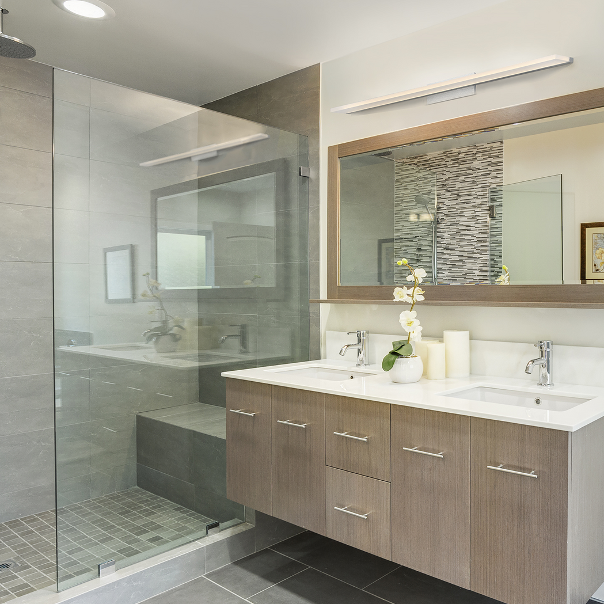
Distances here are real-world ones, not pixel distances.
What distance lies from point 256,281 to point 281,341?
33 centimetres

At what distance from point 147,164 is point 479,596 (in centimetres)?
212

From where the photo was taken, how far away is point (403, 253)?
8.00 ft

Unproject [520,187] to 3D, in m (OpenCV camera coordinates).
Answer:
(0.82, -0.43, 2.08)

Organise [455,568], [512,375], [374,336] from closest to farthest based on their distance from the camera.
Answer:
[455,568], [512,375], [374,336]

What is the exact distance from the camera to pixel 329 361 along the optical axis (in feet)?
8.91

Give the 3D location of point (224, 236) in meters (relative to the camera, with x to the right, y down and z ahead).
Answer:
(-0.35, -0.29, 2.48)

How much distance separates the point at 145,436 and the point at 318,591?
931mm

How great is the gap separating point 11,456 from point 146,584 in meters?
1.12

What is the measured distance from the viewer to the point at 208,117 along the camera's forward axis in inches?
94.7

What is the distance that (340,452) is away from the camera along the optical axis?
6.27 ft

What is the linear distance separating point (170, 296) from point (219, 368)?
42cm

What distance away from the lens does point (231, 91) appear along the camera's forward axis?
10.7 feet

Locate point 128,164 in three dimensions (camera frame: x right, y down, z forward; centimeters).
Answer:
(-66, -52, 211)

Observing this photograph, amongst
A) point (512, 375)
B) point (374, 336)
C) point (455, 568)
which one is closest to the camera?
point (455, 568)

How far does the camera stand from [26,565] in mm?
2273

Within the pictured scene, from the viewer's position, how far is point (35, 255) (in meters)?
2.81

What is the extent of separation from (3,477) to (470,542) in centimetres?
230

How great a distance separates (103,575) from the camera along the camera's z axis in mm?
2042

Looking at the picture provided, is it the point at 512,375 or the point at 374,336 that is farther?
the point at 374,336

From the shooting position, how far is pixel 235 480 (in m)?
2.31

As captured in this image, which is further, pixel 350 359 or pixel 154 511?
pixel 350 359

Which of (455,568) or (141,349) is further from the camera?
(141,349)
